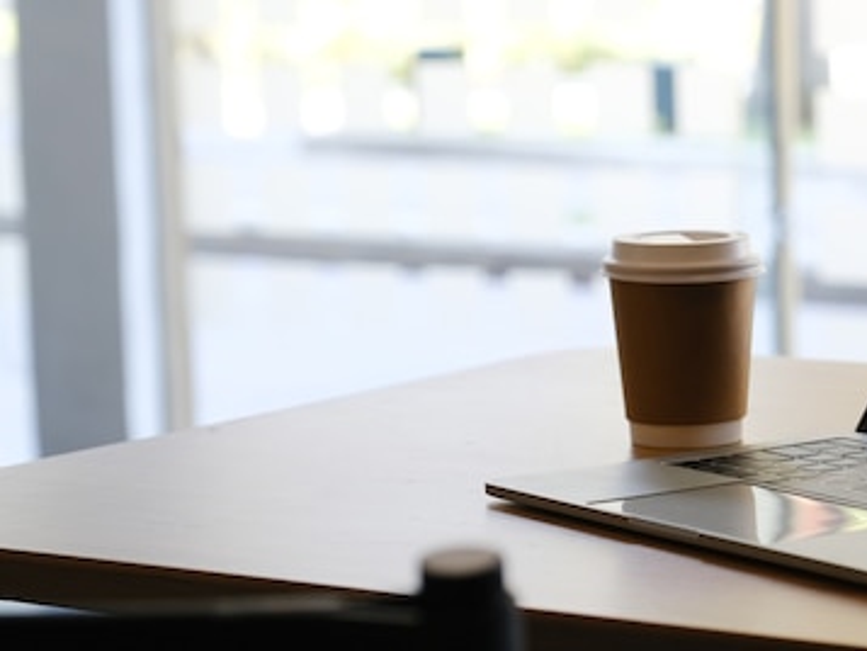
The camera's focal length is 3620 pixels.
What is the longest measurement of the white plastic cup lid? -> ~8 cm
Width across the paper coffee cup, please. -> ~7 cm
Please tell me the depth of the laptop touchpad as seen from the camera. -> ~174 cm
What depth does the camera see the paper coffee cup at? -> ~196 cm
